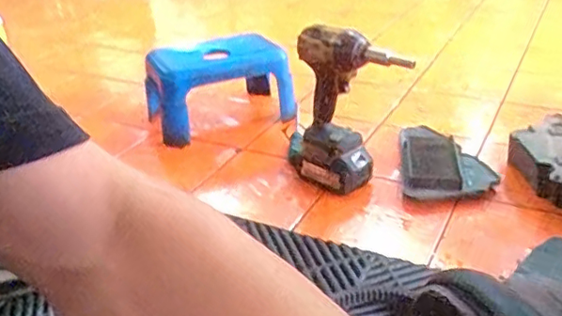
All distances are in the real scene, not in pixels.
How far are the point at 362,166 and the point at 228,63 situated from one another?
38.7 centimetres

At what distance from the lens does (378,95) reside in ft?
4.564

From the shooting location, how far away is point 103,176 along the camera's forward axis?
0.830ft

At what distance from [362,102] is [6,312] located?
3.121 ft

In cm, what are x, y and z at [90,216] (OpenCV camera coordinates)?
(-8.0, 2.5, 24.2)

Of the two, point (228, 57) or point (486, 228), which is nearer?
point (486, 228)

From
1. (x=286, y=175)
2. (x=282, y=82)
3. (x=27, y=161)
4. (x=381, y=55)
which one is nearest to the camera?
(x=27, y=161)

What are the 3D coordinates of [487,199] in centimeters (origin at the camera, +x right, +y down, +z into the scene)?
(31.9, 6.5, 88.8)

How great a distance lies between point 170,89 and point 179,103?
0.034 m

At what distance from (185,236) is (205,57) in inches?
36.00

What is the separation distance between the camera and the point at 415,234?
2.717 ft

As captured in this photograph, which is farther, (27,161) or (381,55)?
(381,55)

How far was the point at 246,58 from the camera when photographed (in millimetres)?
1124

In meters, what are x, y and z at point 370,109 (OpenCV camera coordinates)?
(0.223, -0.120, 1.425)

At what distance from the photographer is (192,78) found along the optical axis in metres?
1.088

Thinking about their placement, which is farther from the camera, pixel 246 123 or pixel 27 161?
pixel 246 123

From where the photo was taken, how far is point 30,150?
228mm

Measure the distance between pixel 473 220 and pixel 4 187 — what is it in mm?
735

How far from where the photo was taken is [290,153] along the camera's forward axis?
1.012 meters

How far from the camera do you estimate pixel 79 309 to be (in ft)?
0.803

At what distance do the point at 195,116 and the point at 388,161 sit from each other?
42.5 cm

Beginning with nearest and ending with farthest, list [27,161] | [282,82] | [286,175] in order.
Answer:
[27,161] < [286,175] < [282,82]

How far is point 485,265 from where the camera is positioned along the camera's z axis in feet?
2.536
